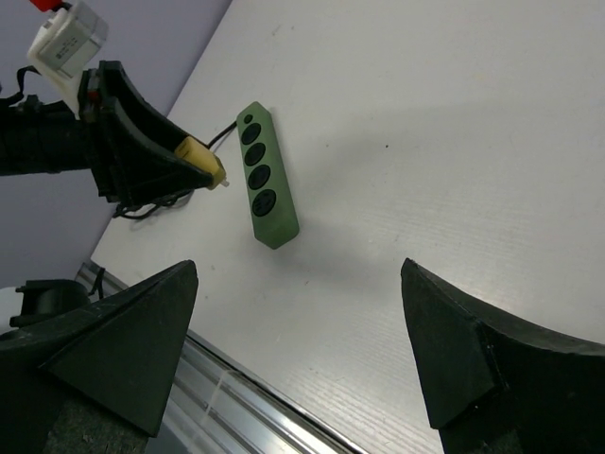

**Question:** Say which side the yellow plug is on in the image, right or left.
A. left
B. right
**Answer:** A

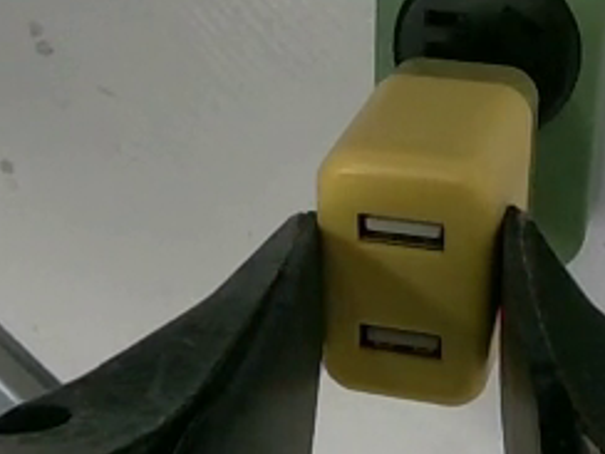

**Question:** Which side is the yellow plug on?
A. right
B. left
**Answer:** A

